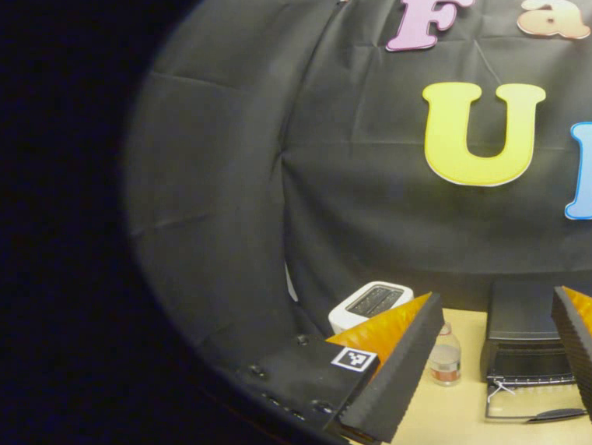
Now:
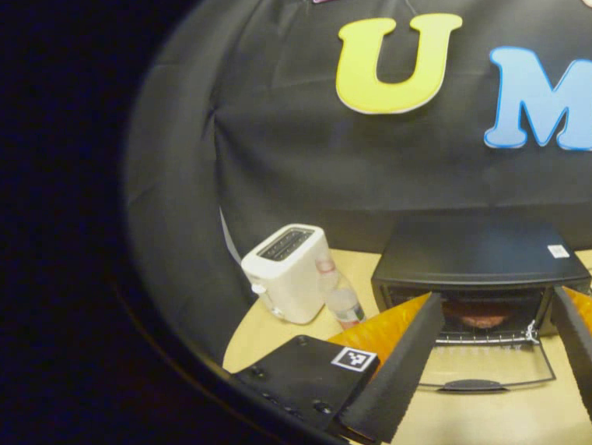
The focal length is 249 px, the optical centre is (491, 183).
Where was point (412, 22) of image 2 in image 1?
[498, 92]
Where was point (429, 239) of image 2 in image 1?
[527, 304]
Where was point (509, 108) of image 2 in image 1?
[587, 183]
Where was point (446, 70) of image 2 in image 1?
[534, 146]
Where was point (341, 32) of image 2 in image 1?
[425, 92]
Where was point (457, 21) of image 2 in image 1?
[541, 94]
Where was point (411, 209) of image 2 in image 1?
[495, 272]
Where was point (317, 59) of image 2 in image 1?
[401, 119]
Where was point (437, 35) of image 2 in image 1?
[524, 108]
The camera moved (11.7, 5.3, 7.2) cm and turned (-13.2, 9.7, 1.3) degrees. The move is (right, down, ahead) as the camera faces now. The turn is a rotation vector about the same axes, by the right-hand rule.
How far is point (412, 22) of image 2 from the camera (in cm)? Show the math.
Same point in image 1: (498, 92)
Lens distortion: too large to triangulate
Depth by eye ≈ 53.2 cm
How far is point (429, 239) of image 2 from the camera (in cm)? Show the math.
Same point in image 1: (527, 304)
Lens distortion: too large to triangulate
Depth by eye ≈ 45.8 cm
